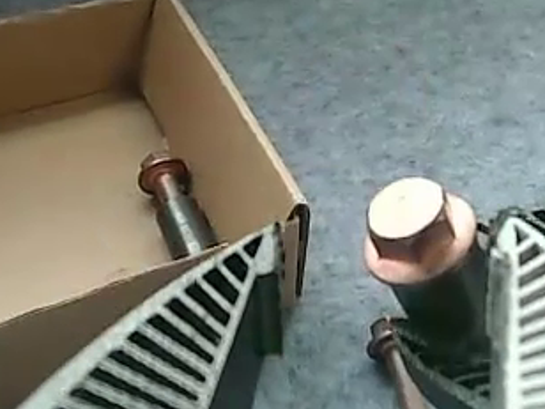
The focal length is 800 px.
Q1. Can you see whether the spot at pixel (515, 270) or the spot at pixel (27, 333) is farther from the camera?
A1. the spot at pixel (27, 333)

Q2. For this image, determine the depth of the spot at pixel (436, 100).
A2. 0.389 m

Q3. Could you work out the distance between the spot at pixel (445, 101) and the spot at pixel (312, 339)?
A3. 0.152 m

